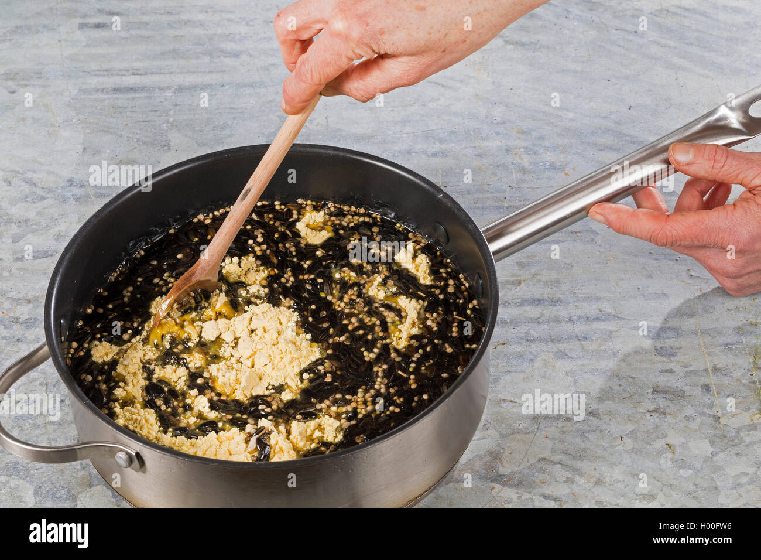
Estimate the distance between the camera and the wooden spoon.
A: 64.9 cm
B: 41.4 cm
A
